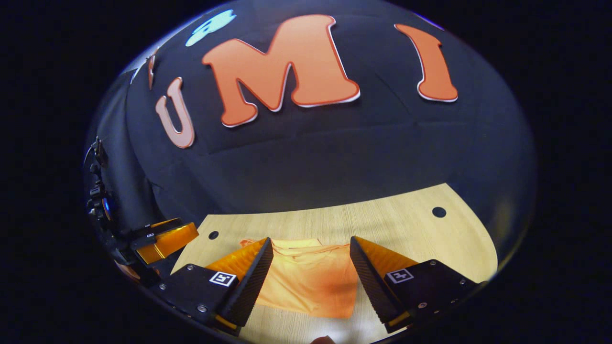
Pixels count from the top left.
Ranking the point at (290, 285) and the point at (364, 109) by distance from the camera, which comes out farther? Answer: the point at (364, 109)
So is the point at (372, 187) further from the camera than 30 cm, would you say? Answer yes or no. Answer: yes
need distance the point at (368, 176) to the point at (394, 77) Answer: 33.4 cm
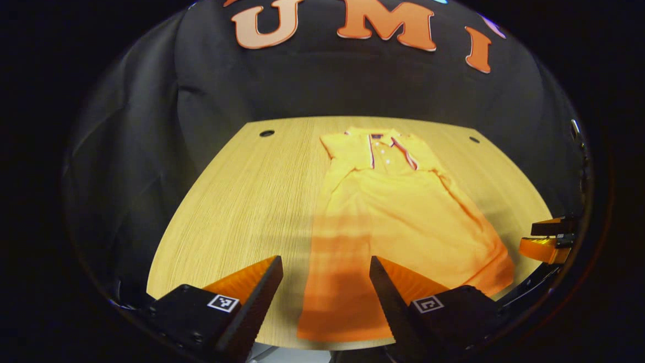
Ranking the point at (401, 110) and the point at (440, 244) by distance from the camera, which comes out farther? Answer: the point at (401, 110)
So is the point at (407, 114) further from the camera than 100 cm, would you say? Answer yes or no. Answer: no
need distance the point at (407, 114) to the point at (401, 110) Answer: 4.0 cm
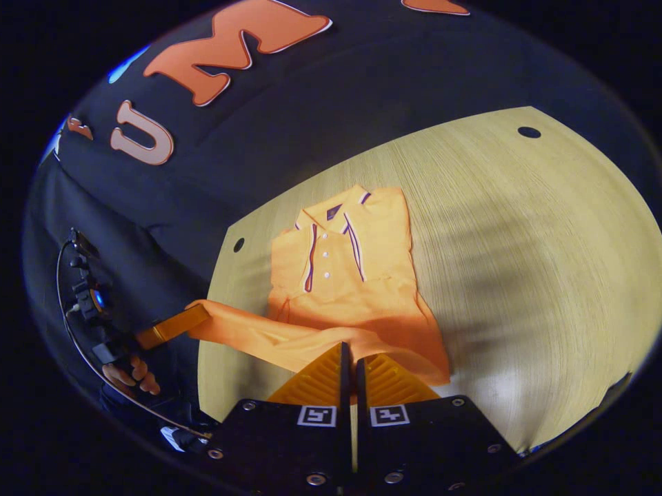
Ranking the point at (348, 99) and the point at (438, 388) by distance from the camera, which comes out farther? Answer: the point at (348, 99)
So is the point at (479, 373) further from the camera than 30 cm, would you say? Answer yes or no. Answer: no
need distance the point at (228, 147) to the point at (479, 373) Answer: 65.6 cm
